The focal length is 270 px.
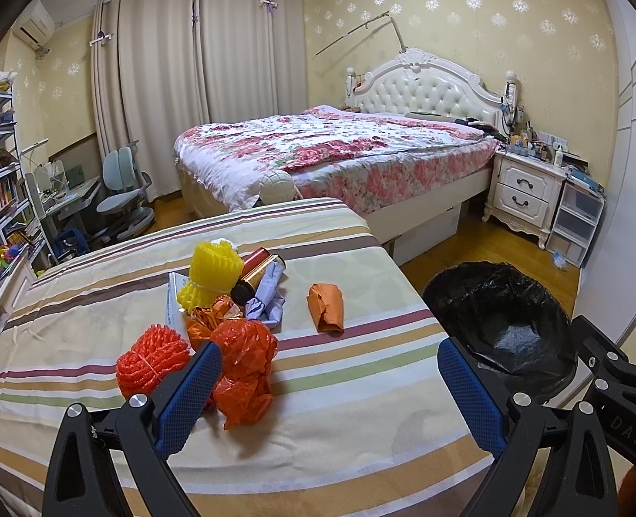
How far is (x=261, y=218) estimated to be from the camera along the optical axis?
436 mm

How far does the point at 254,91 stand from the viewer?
8.270 feet

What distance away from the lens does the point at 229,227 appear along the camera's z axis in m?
0.421

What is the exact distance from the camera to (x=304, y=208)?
458 millimetres

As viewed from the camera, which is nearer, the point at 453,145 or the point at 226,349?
the point at 226,349

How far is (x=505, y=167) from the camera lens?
4.489 ft

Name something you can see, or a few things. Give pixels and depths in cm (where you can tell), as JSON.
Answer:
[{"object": "crumpled lilac wrapper", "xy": [267, 303], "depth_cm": 24.1}, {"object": "folded orange wrapper", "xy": [325, 308], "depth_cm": 23.3}, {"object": "gold-and-red can", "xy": [260, 275], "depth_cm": 27.2}, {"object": "crumpled orange plastic bag", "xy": [245, 369], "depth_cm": 15.1}, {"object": "yellow foam fruit net", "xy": [212, 273]}, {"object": "red foam fruit net", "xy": [151, 362]}]

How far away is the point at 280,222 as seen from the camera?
1.360ft

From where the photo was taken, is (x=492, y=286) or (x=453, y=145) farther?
(x=453, y=145)

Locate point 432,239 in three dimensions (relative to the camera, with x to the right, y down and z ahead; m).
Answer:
(0.632, -0.108, 1.391)

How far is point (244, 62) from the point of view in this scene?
2276 millimetres

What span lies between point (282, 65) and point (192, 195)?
2014 millimetres

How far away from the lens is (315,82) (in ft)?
9.525

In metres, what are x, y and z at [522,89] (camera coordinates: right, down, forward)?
(1.530, -1.321, 1.268)

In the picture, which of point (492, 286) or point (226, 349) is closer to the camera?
point (226, 349)

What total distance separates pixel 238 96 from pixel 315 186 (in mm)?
2485

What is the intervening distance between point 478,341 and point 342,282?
0.949 feet

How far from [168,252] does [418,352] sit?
36.9 cm
